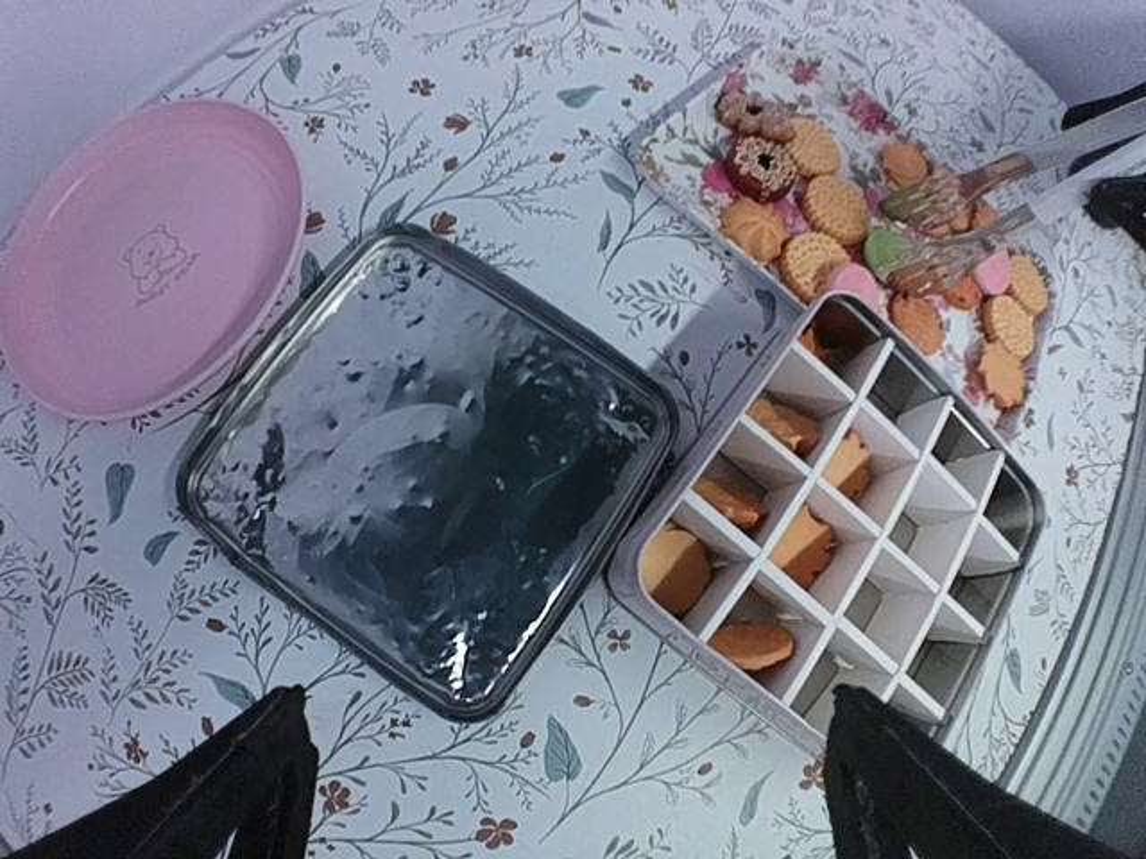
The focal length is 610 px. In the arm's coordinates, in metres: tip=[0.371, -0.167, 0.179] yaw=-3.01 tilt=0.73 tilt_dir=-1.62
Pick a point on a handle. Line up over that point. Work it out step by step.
Handle: at (1064, 197)
Going straight down, the gripper lands at: (510, 641)
Gap right in the picture ≈ 0.270 m
Gap up in the picture ≈ 0.198 m
Picture right, in the arm's axes = (cos(yaw), sin(yaw)) = (cos(-3.01), sin(-3.01)) = (-0.991, -0.131)
Picture up, in the arm's axes = (-sin(yaw), cos(yaw)) = (0.131, -0.991)
Move = gap right · picture right + gap up · picture up = 0.270 · (-0.991, -0.131) + 0.198 · (0.131, -0.991) = (-0.242, -0.232) m
Goal = tip + move = (0.371, -0.167) + (-0.242, -0.232) = (0.129, -0.399) m
Length of the move = √((-0.242)² + (-0.232)²) = 0.335 m
Already lined up (within 0.02 m)? 0.335 ≥ 0.02, so no
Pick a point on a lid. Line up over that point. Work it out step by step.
Lid: at (432, 455)
Going straight down, the gripper lands at: (510, 641)
Gap right in the picture ≈ -0.037 m
Gap up in the picture ≈ 0.084 m
Picture right, in the arm's axes = (cos(yaw), sin(yaw)) = (cos(-3.01), sin(-3.01)) = (-0.991, -0.131)
Picture up, in the arm's axes = (-sin(yaw), cos(yaw)) = (0.131, -0.991)
Move = gap right · picture right + gap up · picture up = -0.037 · (-0.991, -0.131) + 0.084 · (0.131, -0.991) = (0.048, -0.078) m
Goal = tip + move = (0.371, -0.167) + (0.048, -0.078) = (0.419, -0.245) m
Length of the move = √(0.048² + (-0.078)²) = 0.092 m
Already lined up (within 0.02 m)? 0.092 ≥ 0.02, so no
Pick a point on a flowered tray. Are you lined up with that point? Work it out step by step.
Flowered tray: at (677, 147)
Going straight down, the gripper lands at: (510, 641)
Gap right in the picture ≈ 0.094 m
Gap up in the picture ≈ 0.279 m
Picture right, in the arm's axes = (cos(yaw), sin(yaw)) = (cos(-3.01), sin(-3.01)) = (-0.991, -0.131)
Picture up, in the arm's axes = (-sin(yaw), cos(yaw)) = (0.131, -0.991)
Move = gap right · picture right + gap up · picture up = 0.094 · (-0.991, -0.131) + 0.279 · (0.131, -0.991) = (-0.057, -0.289) m
Goal = tip + move = (0.371, -0.167) + (-0.057, -0.289) = (0.314, -0.456) m
Length of the move = √((-0.057)² + (-0.289)²) = 0.295 m
Lined up (within 0.02 m)? 0.295 ≥ 0.02, so no
